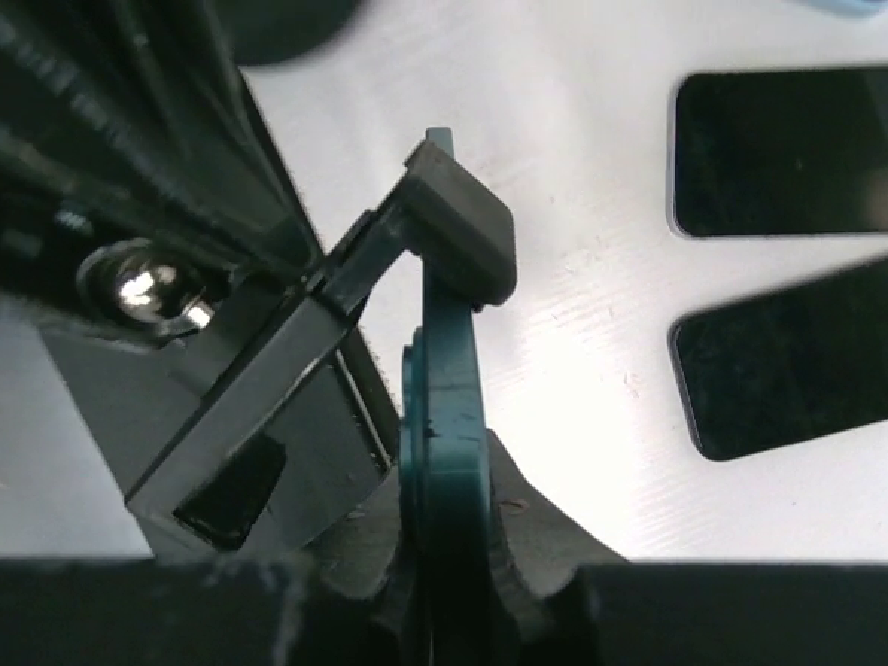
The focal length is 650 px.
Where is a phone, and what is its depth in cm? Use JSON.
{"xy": [885, 341], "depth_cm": 28.8}
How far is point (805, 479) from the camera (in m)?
0.308
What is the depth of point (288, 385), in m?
0.114
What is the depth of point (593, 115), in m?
0.282
